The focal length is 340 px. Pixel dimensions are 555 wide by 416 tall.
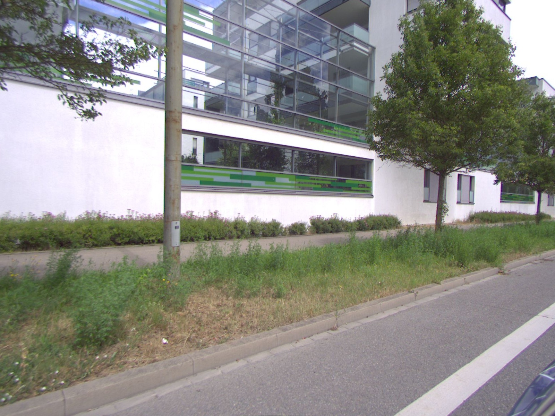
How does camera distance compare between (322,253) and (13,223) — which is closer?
(322,253)

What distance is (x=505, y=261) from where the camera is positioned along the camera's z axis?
8.42m

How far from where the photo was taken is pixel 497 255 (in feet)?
28.1

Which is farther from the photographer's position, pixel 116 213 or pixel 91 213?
pixel 116 213

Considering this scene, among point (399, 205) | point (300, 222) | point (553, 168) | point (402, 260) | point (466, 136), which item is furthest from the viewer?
point (399, 205)

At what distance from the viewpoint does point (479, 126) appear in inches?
398

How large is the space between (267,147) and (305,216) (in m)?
3.76

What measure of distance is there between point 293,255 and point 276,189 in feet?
23.8

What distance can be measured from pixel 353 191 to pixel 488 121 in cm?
1069

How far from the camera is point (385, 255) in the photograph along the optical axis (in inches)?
346

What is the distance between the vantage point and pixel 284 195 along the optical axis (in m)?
15.6

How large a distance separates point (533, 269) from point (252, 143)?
1022cm

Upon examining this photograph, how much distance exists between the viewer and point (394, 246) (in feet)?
33.2

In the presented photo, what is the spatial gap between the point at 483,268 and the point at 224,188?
9.10m

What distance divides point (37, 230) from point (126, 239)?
6.93ft

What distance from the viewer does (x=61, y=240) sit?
877cm

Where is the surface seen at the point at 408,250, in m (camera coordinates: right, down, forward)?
(3.14, 0.99, 8.31)

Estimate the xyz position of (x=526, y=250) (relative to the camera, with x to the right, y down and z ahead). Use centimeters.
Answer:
(782, 128, 1090)

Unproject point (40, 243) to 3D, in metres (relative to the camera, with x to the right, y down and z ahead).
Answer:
(-5.91, 0.86, 8.53)

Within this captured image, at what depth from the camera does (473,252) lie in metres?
8.03

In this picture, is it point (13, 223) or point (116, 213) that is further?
point (116, 213)

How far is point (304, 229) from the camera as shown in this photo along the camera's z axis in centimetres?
1431

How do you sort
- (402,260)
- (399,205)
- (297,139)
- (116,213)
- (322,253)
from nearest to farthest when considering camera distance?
(322,253) → (402,260) → (116,213) → (297,139) → (399,205)
